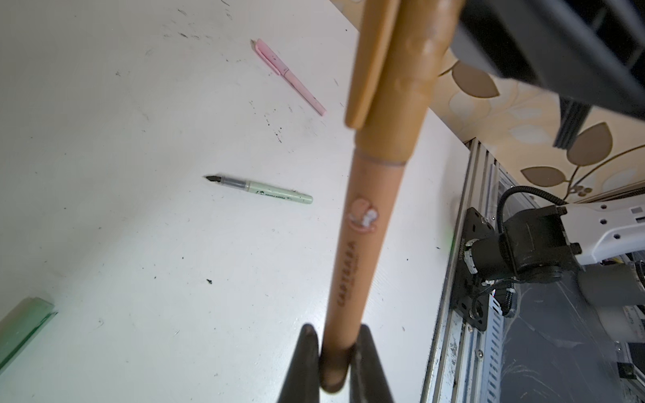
How far is the point at (202, 147) from me, looking through this camera (cm)?

Estimated at 30.2 cm.

Tell me: the point at (539, 160) or the point at (98, 350), which is nearer the camera?

the point at (98, 350)

Give an estimate of the distance between the point at (539, 160) and the point at (75, 38). [cm]

Around 82.3 cm.

Depth to the point at (198, 338), please. [cm]

Somewhere near 24.6 cm.

Of the point at (75, 38) and the point at (122, 250), which lies nearer to the camera?

Looks like the point at (122, 250).

